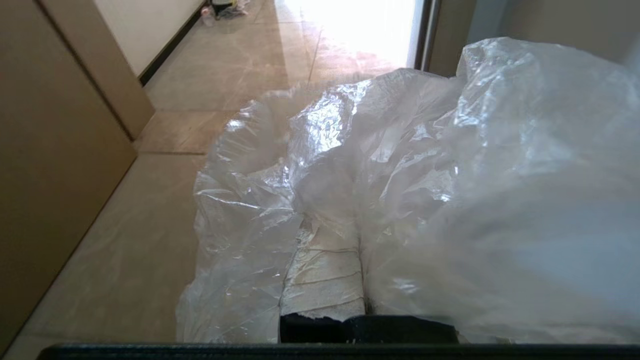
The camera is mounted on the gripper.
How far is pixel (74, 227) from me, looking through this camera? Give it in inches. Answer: Estimated at 35 in.
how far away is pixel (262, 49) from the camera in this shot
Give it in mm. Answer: Its depth is about 1630 mm.
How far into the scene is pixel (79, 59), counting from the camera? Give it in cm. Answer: It's roughly 91 cm from the lens.
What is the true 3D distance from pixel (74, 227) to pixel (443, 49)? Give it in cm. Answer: approx 109 cm
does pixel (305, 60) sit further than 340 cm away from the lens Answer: No.
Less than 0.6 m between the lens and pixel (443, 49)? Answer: No.
